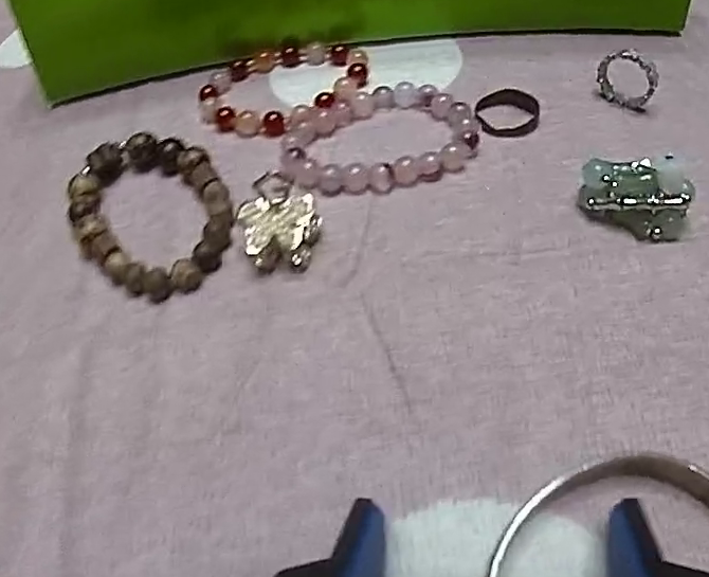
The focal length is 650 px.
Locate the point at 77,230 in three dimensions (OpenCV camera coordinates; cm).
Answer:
(-8.6, -1.9, 18.8)

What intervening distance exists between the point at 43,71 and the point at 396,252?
0.176 metres

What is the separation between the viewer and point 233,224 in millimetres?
190

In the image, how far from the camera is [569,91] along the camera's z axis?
21.7 cm

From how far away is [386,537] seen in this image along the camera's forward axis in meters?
0.126

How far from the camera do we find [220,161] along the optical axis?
0.211 meters

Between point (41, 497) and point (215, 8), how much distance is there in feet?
0.584

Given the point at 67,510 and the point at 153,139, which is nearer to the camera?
the point at 67,510

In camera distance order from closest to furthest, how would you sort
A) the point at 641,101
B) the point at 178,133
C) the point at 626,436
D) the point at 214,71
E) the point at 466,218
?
the point at 626,436 < the point at 466,218 < the point at 641,101 < the point at 178,133 < the point at 214,71

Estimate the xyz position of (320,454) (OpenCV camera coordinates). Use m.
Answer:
(-0.008, 0.036, 0.140)

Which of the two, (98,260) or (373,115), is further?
(373,115)

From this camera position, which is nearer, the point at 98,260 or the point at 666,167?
the point at 666,167

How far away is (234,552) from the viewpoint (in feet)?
0.420

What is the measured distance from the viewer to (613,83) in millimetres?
219

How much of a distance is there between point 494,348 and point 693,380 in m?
0.049

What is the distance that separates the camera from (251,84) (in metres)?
0.239

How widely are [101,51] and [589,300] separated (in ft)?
0.680

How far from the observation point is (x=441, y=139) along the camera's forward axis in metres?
0.205

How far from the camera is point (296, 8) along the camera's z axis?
9.14 inches

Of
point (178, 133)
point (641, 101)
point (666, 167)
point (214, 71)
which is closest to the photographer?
point (666, 167)

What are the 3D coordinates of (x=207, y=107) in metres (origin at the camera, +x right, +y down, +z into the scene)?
(-0.054, -0.064, 0.224)

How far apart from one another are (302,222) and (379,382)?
0.168 feet
